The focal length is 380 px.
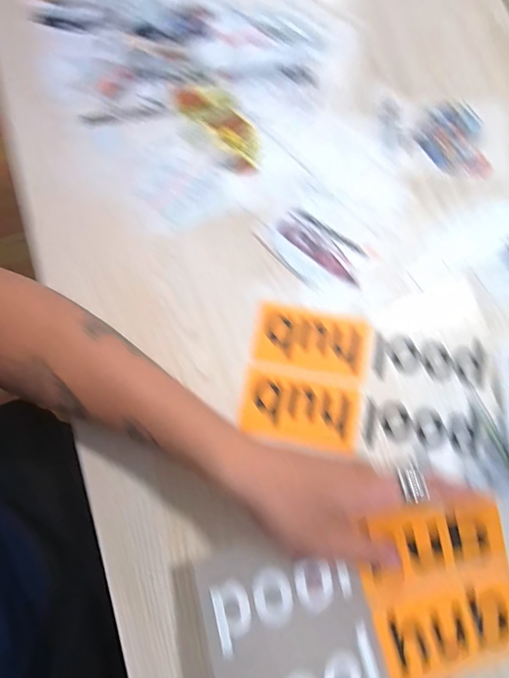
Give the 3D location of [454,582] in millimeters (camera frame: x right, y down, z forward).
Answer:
(136, 165, 256)

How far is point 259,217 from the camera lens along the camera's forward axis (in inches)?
13.55

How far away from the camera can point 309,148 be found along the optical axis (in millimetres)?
361

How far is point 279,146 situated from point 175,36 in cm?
15.8

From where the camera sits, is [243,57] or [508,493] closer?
[508,493]

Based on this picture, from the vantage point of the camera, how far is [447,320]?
33.6cm

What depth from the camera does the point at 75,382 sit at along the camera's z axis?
0.254 m

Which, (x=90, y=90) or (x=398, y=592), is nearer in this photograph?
(x=398, y=592)

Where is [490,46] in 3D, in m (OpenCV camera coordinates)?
(0.231, -0.286, 0.370)

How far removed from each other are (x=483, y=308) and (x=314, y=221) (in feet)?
0.562

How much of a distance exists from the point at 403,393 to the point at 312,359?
0.082m

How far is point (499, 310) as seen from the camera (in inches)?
13.33

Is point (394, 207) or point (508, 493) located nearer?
point (508, 493)

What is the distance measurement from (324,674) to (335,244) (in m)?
0.316

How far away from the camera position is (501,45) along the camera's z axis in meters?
0.371

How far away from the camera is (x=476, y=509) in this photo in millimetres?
246

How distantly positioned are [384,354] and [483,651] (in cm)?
21.5

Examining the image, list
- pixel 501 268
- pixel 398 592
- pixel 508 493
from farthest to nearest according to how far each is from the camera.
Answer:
pixel 501 268 → pixel 508 493 → pixel 398 592

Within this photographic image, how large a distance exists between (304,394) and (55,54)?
0.407 metres

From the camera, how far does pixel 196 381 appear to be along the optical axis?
1.057 ft

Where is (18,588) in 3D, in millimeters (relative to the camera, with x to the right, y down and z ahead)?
(-190, 201, 304)

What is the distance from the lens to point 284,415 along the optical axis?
31.5 centimetres

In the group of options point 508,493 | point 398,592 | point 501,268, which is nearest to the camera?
point 398,592
